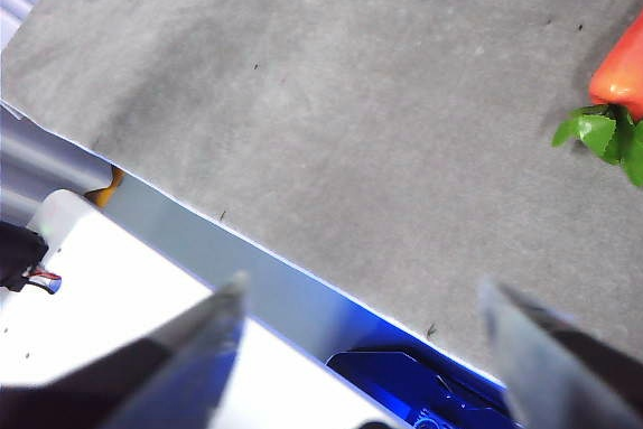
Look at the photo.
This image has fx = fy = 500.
**Question:** camera view, up or down, to get the fingers pointed at the carrot at (x=628, y=80)
**Answer:** up

**Question:** Tell me the sideways offset of the carrot at (x=628, y=80) relative to the end effector. (in centimetres)
**Answer:** 15.9 to the right

**Question:** What is the projected distance from the fingertips to the carrot at (x=628, y=80) along the approach direction? (in centimetres) Just the number.
**Answer:** 19.7

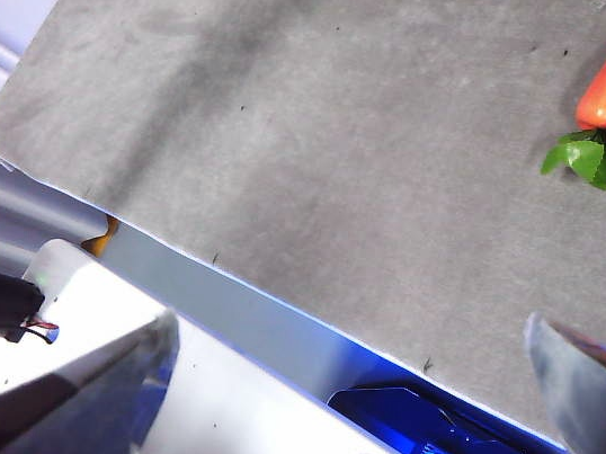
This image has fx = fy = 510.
**Question:** Tell me the sideways offset of the carrot at (x=602, y=152) relative to the end effector. (in centimetres)
**Answer:** 14.0 to the right

**Question:** What is the projected distance from the fingertips to the carrot at (x=602, y=152) along the approach direction? (in centimetres) Just the number.
**Answer:** 17.1

